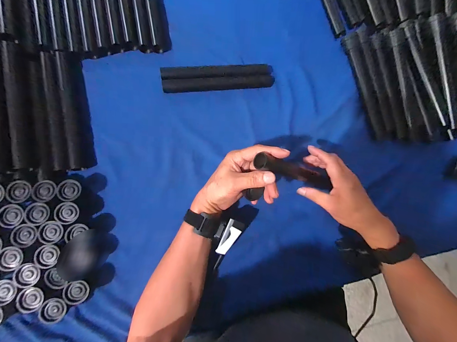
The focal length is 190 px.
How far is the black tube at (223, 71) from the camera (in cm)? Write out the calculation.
Endpoints: (160, 73), (272, 68)
Actual size: about 23.2 cm
Size in pixels = sqrt((272 - 160)^2 + (73 - 68)^2) = 112 px
Distance = focal length * actual size / size in pixels = 190 * 23.2 / 112 = 39.4 cm
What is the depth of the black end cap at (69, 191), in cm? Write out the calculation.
Endpoints: (56, 190), (81, 190)
Actual size: about 4.0 cm
Size in pixels = 81 - 56 = 25 px
Distance = focal length * actual size / size in pixels = 190 * 4.0 / 25 = 30.4 cm
